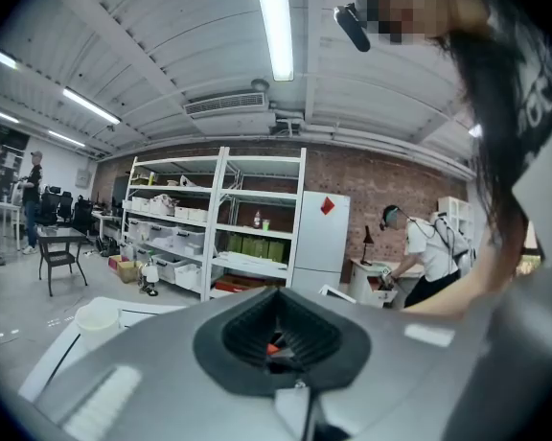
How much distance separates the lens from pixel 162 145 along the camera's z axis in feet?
8.407

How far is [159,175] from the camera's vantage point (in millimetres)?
2585

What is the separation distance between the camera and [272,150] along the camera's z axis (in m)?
2.298

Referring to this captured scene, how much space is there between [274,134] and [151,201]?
220.2 centimetres

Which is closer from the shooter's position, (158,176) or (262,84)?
(262,84)

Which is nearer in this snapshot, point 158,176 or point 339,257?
point 339,257

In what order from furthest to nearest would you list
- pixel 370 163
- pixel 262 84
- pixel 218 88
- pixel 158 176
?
pixel 158 176 → pixel 370 163 → pixel 218 88 → pixel 262 84

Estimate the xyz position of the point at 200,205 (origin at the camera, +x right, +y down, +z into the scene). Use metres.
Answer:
(-1.321, -0.257, 2.356)

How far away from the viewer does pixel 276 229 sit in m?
2.178

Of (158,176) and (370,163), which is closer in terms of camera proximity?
(370,163)

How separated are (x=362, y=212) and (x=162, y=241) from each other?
2.971m

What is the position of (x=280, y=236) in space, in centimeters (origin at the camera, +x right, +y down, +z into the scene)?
(4.6, 16.8, 152.4)

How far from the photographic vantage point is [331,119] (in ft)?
6.582

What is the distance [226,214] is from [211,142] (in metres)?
1.519

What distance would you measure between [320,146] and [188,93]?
2313mm

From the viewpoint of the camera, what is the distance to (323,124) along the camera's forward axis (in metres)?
2.167

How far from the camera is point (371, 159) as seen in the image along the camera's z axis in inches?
82.40

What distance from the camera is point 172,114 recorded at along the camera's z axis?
2022 mm

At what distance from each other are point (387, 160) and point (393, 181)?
38.8 cm

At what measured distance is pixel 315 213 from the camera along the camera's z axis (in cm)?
155.0

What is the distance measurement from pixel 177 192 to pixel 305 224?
6.757ft

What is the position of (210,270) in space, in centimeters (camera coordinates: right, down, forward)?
(-80.1, 62.2, 163.3)

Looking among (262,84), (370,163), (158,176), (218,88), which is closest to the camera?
(262,84)
